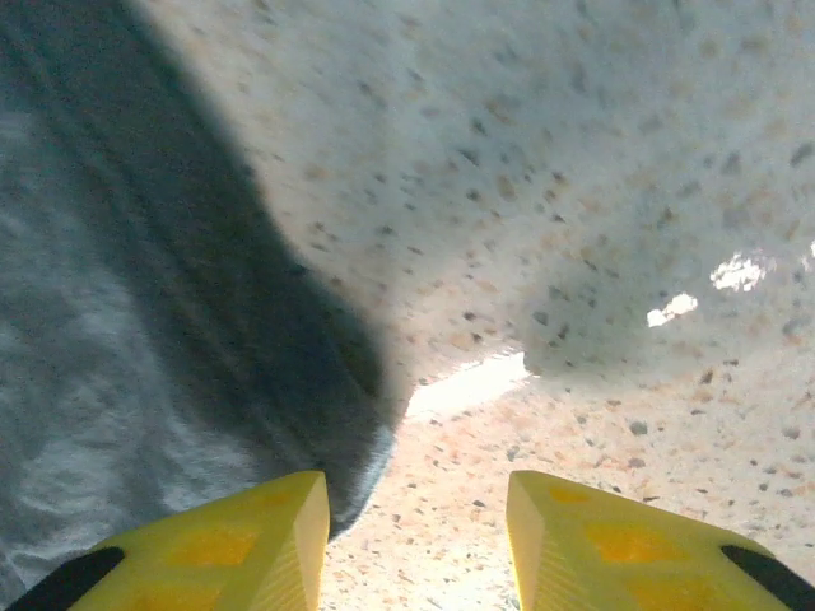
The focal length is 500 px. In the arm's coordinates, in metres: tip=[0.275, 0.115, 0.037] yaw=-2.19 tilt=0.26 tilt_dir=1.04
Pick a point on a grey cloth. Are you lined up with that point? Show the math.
Grey cloth: pixel (176, 376)
Going straight down, the gripper lands at: (445, 406)
Gap right in the image ≈ -0.062 m
Gap up in the image ≈ 0.008 m
Image right, in the arm's axes = (cos(yaw), sin(yaw)) = (cos(-2.19), sin(-2.19)) = (-0.580, -0.814)
Image up, in the arm's axes = (-sin(yaw), cos(yaw)) = (0.814, -0.580)
Move = gap right × image right + gap up × image up = -0.062 × (-0.580, -0.814) + 0.008 × (0.814, -0.580) = (0.042, 0.046) m
Goal = tip + move = (0.275, 0.115) + (0.042, 0.046) = (0.317, 0.161) m
Length of the move = √(0.042² + 0.046²) = 0.062 m
Lined up (within 0.02 m)? 0.062 ≥ 0.02, so no
